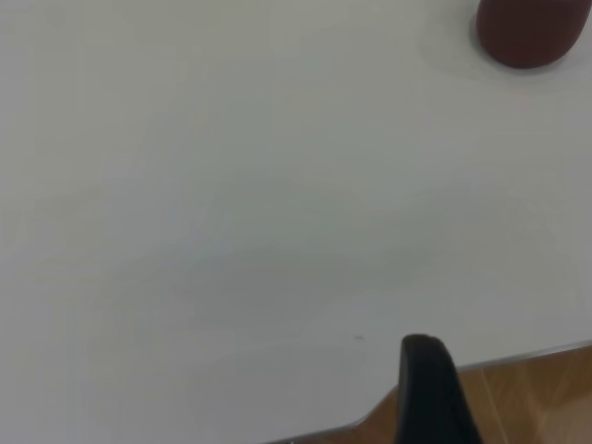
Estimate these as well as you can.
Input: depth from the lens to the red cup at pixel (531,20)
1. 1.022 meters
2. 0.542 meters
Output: 2.
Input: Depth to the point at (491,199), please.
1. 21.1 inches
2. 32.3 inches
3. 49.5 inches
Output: 1.
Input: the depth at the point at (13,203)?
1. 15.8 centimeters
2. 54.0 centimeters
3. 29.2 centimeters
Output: 2.
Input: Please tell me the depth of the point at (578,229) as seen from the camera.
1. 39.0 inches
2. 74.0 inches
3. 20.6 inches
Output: 3.
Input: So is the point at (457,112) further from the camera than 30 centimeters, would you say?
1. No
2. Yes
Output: 2.
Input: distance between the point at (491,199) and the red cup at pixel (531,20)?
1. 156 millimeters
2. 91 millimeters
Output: 1.
